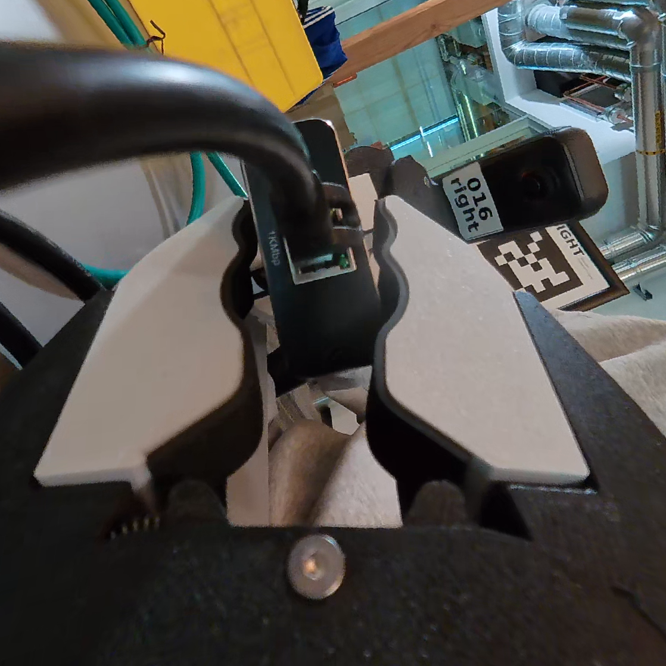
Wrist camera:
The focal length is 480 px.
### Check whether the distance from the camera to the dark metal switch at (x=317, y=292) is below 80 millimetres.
No.

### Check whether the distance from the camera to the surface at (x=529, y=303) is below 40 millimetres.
No.

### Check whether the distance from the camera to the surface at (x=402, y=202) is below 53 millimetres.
No.

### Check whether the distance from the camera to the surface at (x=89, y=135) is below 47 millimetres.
Yes.

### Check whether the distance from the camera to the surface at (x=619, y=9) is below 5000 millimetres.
Yes.

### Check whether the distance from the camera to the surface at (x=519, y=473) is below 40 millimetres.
No.

